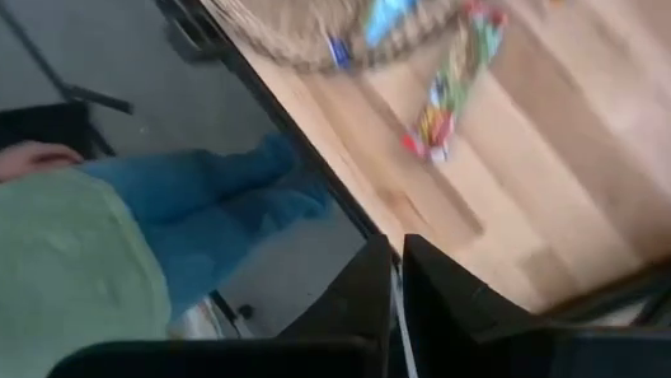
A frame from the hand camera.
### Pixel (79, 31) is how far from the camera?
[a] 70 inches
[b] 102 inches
[a] 70 inches

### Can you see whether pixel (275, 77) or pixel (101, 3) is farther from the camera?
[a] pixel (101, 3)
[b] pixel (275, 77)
[a] pixel (101, 3)

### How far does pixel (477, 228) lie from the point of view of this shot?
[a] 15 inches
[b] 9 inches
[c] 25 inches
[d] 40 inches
[a] 15 inches

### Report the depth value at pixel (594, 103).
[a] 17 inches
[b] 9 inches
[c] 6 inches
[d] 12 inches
[d] 12 inches

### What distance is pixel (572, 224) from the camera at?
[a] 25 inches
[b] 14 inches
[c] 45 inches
[b] 14 inches

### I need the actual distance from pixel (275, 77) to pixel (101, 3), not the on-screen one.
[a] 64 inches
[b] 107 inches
[a] 64 inches

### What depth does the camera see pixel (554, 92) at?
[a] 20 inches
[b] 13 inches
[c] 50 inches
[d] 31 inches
[b] 13 inches

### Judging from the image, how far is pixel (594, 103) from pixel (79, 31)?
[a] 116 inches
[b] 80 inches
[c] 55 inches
[b] 80 inches

